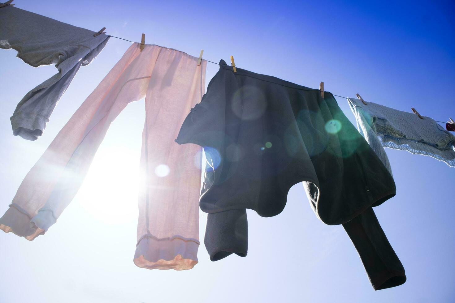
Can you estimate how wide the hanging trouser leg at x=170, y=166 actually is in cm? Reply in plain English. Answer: 17.3 centimetres wide.
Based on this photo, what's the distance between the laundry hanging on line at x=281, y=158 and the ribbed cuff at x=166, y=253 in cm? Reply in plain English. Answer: approx 39.3 centimetres
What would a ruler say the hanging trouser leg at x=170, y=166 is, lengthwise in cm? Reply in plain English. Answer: My estimate is 65.0 centimetres.
